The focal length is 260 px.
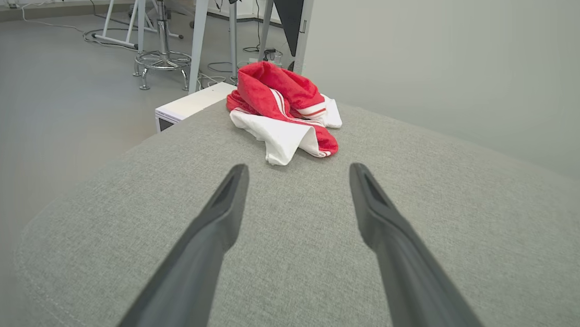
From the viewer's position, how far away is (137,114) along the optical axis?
1098 mm

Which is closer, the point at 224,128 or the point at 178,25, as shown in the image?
the point at 224,128

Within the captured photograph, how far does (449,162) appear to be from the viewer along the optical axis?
0.368 metres

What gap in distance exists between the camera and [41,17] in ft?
6.850

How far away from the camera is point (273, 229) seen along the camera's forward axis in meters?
0.243

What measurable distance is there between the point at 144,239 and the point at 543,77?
80.0cm

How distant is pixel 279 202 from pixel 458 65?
0.602m

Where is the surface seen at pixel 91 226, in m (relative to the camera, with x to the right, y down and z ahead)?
(-0.184, 0.058, 0.232)

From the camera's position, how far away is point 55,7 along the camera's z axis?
210.9 cm

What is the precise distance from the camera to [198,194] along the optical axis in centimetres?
26.6

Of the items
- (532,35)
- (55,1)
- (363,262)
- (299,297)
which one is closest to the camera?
(299,297)

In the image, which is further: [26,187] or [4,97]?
[4,97]

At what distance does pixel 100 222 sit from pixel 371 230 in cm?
25.7

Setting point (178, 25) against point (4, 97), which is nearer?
point (4, 97)

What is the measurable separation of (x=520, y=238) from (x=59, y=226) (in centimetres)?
46.4

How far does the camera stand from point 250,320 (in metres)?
0.189

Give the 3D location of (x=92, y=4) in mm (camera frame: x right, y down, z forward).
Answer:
(-1961, -1573, 2369)

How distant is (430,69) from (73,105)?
1400 mm

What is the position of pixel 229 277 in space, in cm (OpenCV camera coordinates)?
(-4.9, 9.2, 20.8)

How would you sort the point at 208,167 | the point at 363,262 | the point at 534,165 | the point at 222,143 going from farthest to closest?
the point at 534,165 > the point at 222,143 > the point at 208,167 > the point at 363,262

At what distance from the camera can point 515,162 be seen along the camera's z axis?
1.346ft

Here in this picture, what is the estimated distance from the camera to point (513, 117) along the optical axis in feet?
1.966

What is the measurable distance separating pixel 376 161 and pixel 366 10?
491mm
